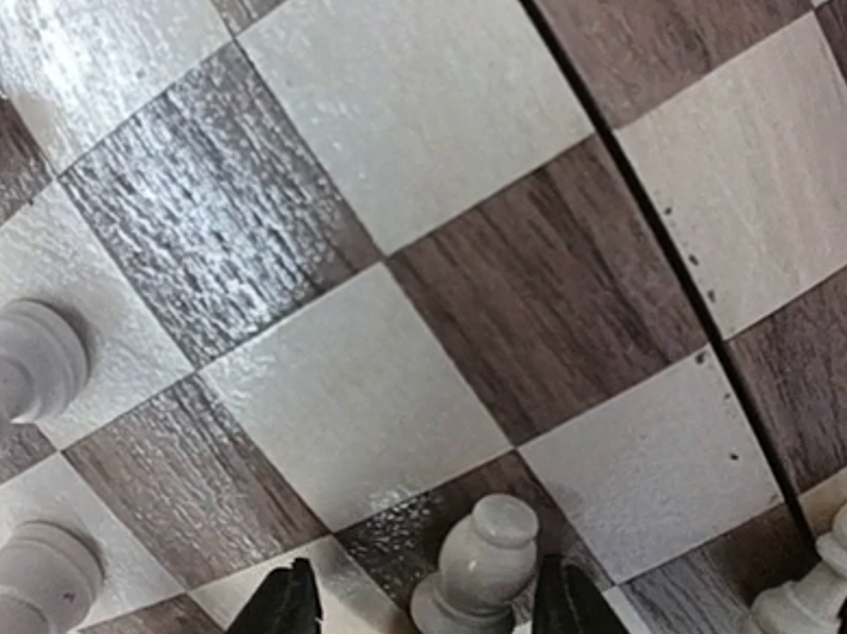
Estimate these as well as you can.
[request] Before grasping the upright white pawn, what lateral and vertical alignment move is needed? Tell me briefly.
[reply] Translate 0.005 m to the right and 0.006 m up.
[request] Tell me the sideways distance I'd have to cover to line up with the board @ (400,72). Tell me briefly.
[reply] About 0.003 m to the left.
[request] How far ahead of the fingertips is the board, measured along the gripper's pointing direction? Tell me briefly.
[reply] Looks like 0.017 m.
[request] Estimate the distance from the camera to the upright white pawn. Tell me briefly.
[reply] 0.088 m, roughly.
